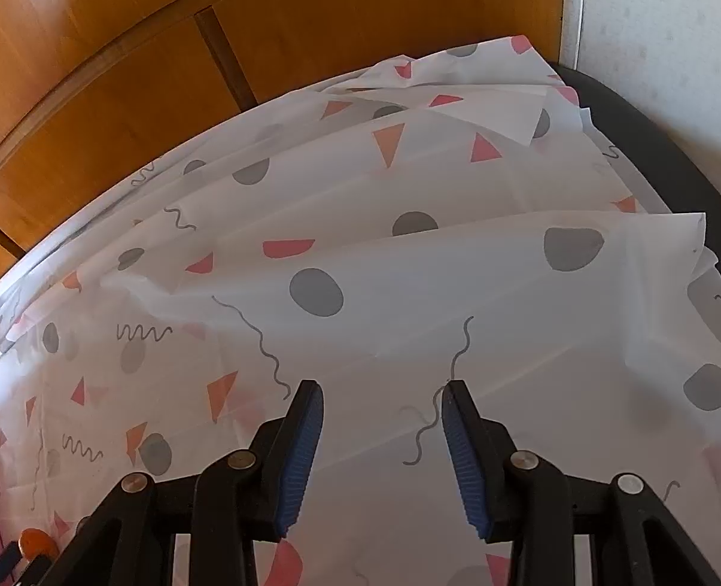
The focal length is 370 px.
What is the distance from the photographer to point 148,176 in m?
0.332

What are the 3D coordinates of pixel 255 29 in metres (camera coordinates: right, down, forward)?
(-0.100, -0.241, 0.267)

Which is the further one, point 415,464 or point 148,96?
point 148,96

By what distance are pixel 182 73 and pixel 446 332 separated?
329 millimetres

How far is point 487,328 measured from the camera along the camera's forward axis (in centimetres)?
18.3

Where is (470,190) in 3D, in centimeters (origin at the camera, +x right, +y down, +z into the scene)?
(7.7, -7.2, 24.3)

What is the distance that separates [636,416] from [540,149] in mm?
202

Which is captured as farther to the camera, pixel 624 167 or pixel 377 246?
pixel 624 167

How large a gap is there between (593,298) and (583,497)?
0.404 feet

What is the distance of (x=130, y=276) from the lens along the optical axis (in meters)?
0.265

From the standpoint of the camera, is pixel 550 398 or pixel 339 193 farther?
pixel 339 193

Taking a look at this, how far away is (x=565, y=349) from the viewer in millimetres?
174

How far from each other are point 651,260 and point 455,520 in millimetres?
159

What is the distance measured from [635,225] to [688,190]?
0.556ft

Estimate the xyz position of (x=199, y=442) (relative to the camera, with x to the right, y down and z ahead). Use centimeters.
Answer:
(-10.3, 9.4, 20.4)

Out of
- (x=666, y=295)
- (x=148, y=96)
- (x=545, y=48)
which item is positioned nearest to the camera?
(x=666, y=295)

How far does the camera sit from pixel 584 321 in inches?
6.48

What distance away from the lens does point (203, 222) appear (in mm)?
266

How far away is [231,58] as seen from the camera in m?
0.284

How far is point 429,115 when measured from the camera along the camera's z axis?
25.1 cm

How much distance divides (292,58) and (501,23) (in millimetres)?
235

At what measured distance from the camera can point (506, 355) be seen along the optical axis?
0.595ft

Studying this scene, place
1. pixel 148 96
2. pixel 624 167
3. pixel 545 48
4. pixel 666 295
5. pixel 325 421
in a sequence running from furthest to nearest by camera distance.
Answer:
pixel 545 48 → pixel 148 96 → pixel 624 167 → pixel 325 421 → pixel 666 295
